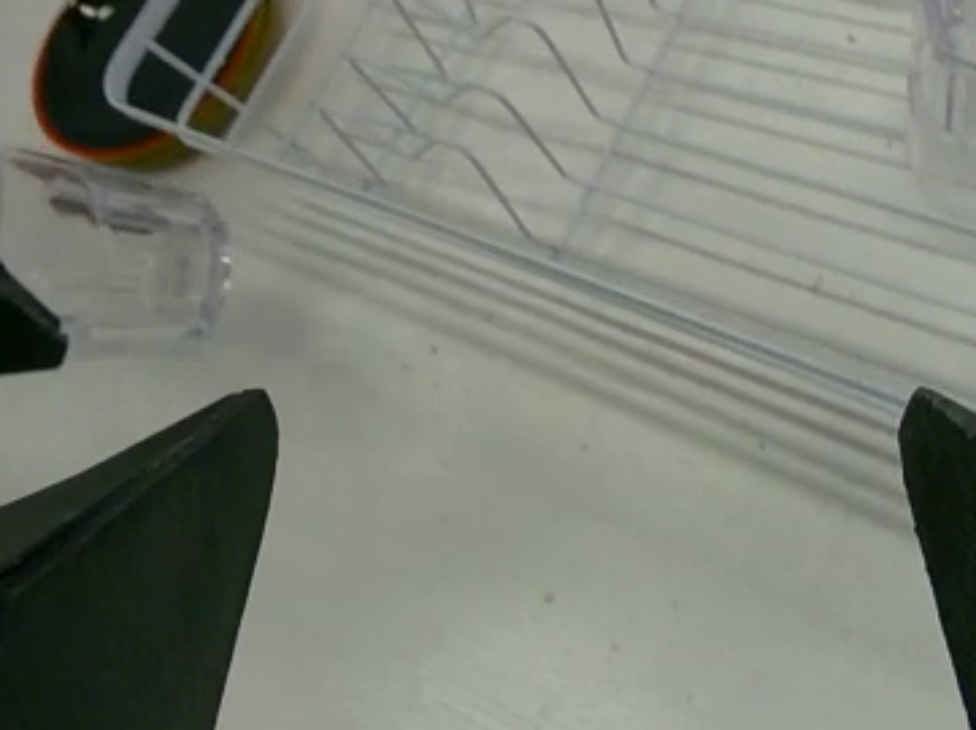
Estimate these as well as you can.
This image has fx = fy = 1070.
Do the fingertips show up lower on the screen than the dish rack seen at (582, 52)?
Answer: Yes.
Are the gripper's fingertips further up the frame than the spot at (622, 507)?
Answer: Yes.
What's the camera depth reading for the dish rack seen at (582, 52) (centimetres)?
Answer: Roughly 51.0 cm from the viewpoint.
